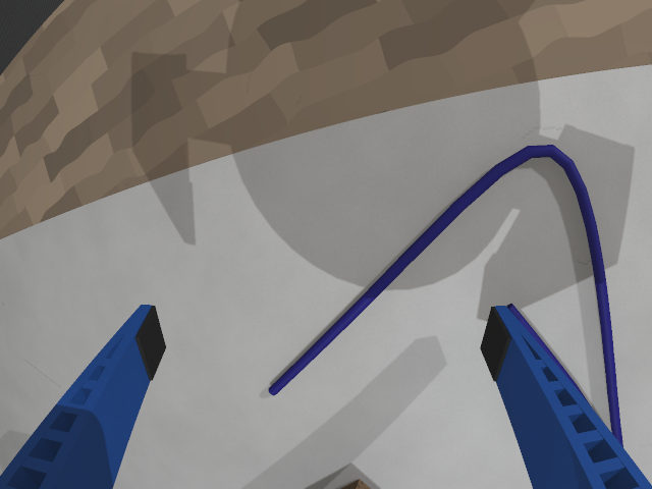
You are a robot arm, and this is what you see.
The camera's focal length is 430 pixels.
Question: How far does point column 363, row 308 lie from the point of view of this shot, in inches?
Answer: It's roughly 5.7 in from the lens.

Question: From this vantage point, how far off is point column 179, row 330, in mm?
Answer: Maybe 177 mm.

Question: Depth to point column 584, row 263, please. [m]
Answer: Point column 584, row 263 sits about 0.123 m away.

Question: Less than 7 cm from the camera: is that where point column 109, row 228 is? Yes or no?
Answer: No

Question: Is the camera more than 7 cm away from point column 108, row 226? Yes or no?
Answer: Yes

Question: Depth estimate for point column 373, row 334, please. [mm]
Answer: Roughly 150 mm.

